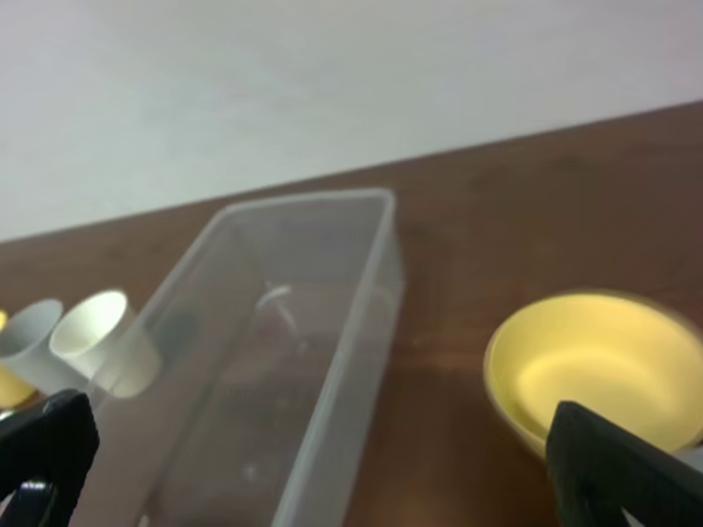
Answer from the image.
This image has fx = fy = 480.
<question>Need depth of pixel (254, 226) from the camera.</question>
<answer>approximately 17.9 in</answer>
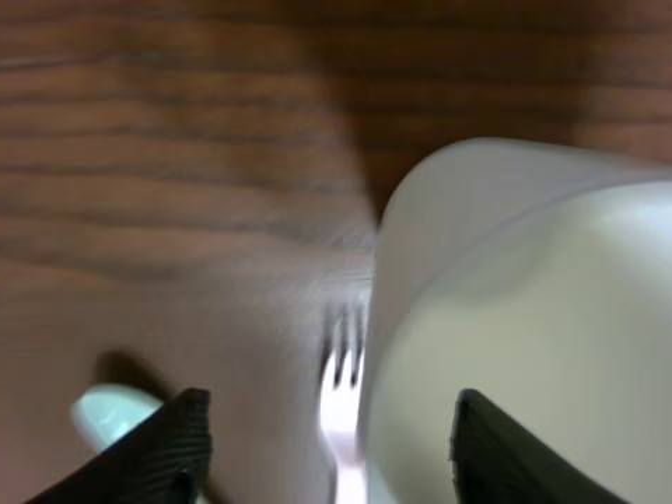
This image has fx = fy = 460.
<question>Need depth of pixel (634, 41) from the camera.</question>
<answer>approximately 5.0 in</answer>
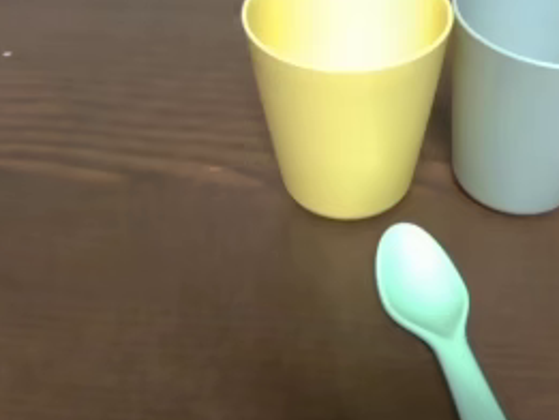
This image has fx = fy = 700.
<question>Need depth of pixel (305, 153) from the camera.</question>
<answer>approximately 10.6 in</answer>
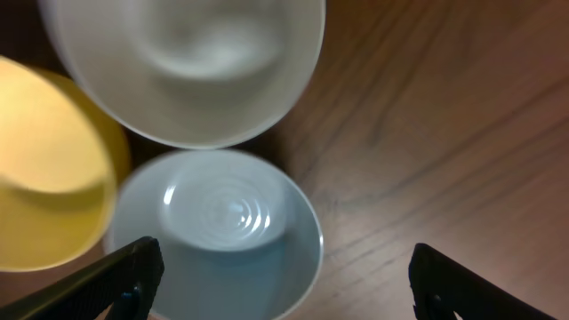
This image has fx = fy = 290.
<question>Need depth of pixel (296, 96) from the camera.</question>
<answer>approximately 5.5 in</answer>
